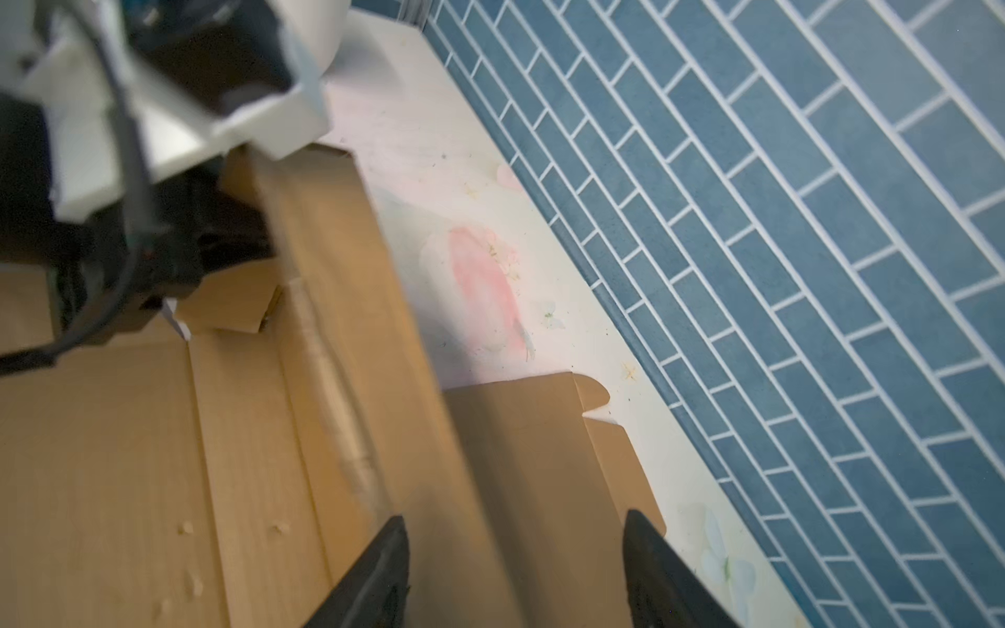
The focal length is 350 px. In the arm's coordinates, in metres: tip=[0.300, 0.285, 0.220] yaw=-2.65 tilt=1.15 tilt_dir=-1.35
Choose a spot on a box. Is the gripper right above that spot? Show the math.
Box: pixel (211, 465)
Going straight down, the gripper lands at: (446, 546)
Gap right in the image ≈ -0.094 m
Gap up in the image ≈ 0.049 m
Image right, in the arm's axes = (cos(yaw), sin(yaw)) = (cos(-2.65), sin(-2.65)) = (-0.882, -0.472)
Image up, in the arm's axes = (-sin(yaw), cos(yaw)) = (0.472, -0.882)
Move = gap right * image right + gap up * image up = -0.094 * (-0.882, -0.472) + 0.049 * (0.472, -0.882) = (0.106, 0.001) m
Goal = tip + move = (0.300, 0.285) + (0.106, 0.001) = (0.406, 0.286) m
Length of the move = sqrt(0.106^2 + 0.001^2) = 0.106 m
Lined up (within 0.02 m)? 0.106 >= 0.02, so no
